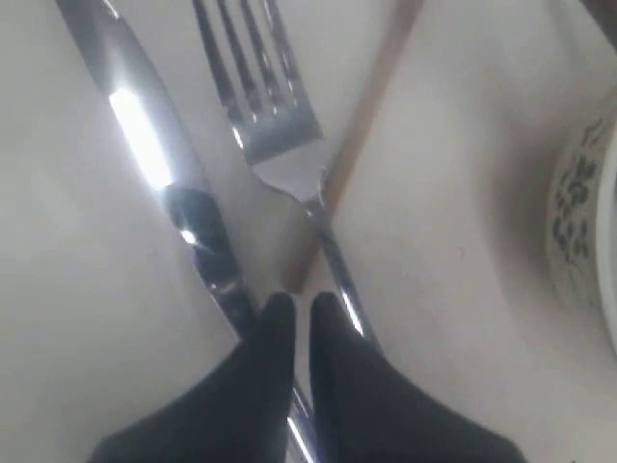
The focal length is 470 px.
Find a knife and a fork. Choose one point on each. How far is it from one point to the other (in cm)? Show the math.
Knife: pixel (122, 71), depth ~ 12.9 cm
Fork: pixel (285, 149), depth ~ 13.4 cm
Gap across the image ~ 4.8 cm
Depth gap = 13.4 - 12.9 = 0.5 cm
Total distance = sqrt(gap across the image**2 + depth gap**2) = sqrt(4.8**2 + 0.5**2) = 4.8 cm
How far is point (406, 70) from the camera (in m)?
0.14
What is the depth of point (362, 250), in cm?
14.0
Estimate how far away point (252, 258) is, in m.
0.13
